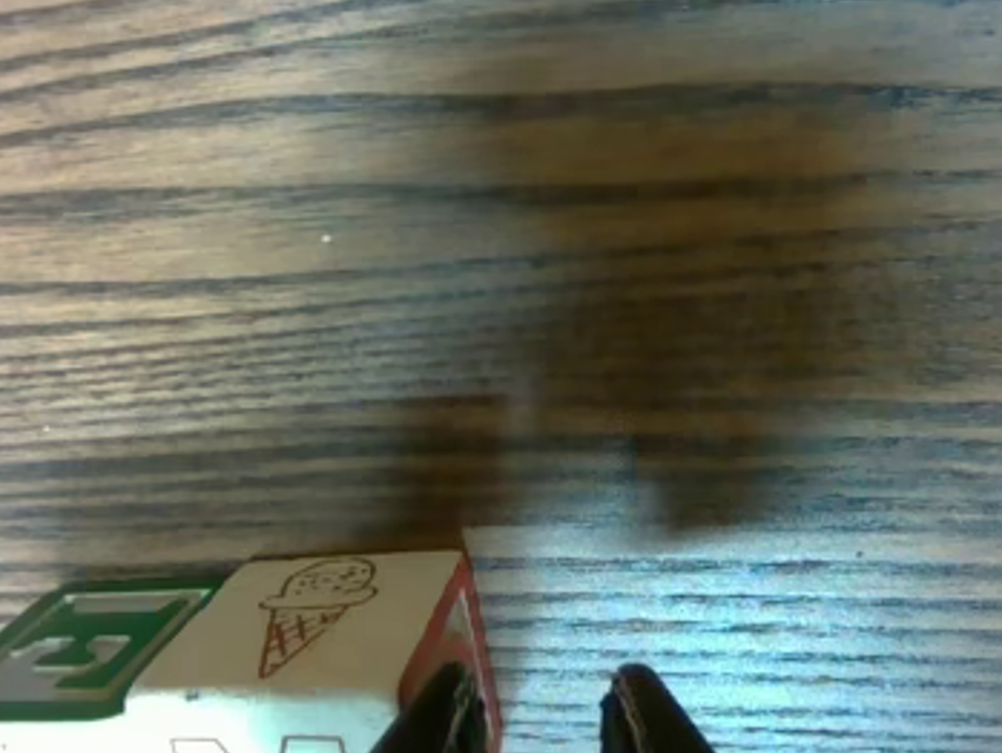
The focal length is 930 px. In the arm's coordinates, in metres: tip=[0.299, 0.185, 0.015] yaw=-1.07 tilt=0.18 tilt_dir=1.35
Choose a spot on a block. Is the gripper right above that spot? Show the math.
Block: at (133, 748)
Where the gripper would land: (562, 595)
Gap right in the image ~ -0.041 m
Gap up in the image ~ -0.005 m
Image right, in the arm's axes = (cos(yaw), sin(yaw)) = (cos(-1.07), sin(-1.07)) = (0.480, -0.877)
Image up, in the arm's axes = (-sin(yaw), cos(yaw)) = (0.877, 0.480)
Move = gap right * image right + gap up * image up = -0.041 * (0.480, -0.877) + (-0.005) * (0.877, 0.480) = (-0.024, 0.034) m
Goal = tip + move = (0.299, 0.185) + (-0.024, 0.034) = (0.275, 0.219) m
Length of the move = sqrt((-0.024)**2 + 0.034**2) = 0.042 m
Lined up (within 0.02 m)? 0.042 >= 0.02, so no
